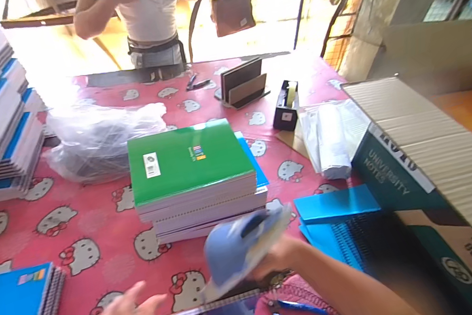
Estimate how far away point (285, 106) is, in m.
0.851
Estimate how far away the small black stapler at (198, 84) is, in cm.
107.9
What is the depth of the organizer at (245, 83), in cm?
97.6
